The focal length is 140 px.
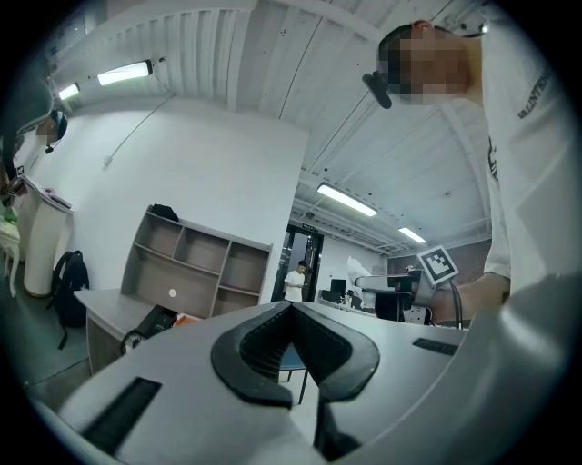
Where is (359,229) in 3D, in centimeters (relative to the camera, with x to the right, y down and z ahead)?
(188.8, -5.8, 353.7)

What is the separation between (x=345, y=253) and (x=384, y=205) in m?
2.189

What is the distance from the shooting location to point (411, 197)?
6.969ft

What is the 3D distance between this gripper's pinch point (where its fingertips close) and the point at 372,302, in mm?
241

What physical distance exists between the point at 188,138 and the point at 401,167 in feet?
9.079

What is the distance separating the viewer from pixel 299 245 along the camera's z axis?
13.483 feet

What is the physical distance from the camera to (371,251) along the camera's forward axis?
4746mm

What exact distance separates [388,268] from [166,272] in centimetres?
635.0

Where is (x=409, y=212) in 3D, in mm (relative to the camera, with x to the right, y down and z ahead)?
(2700, -444, 2526)

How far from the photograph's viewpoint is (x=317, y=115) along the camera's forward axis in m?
1.343

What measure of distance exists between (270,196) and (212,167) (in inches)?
22.15

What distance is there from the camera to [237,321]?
0.066 m

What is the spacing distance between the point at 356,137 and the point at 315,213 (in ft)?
6.405

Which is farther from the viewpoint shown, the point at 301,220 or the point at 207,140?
the point at 301,220

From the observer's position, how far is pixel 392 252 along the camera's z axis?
4.638 m

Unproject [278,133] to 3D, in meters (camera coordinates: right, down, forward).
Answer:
(-0.145, -1.135, 1.365)

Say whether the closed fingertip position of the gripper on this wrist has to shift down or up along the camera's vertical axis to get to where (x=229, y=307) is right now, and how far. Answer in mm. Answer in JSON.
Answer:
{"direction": "down", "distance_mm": 457}

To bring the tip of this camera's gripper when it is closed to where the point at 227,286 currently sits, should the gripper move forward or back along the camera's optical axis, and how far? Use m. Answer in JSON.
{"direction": "forward", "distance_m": 0.638}

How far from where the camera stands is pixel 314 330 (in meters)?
0.075

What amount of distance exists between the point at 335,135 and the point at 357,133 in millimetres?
297

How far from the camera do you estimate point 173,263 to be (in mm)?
737

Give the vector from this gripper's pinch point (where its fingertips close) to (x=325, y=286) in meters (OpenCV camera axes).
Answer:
(0.999, 1.598, 3.730)

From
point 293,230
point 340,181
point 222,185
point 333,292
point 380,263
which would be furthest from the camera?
point 380,263

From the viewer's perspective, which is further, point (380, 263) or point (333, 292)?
point (380, 263)

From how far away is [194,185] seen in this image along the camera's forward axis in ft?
2.980

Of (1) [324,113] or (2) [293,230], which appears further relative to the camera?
(2) [293,230]

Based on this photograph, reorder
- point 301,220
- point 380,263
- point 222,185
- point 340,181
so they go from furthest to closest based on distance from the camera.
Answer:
point 380,263 → point 301,220 → point 340,181 → point 222,185
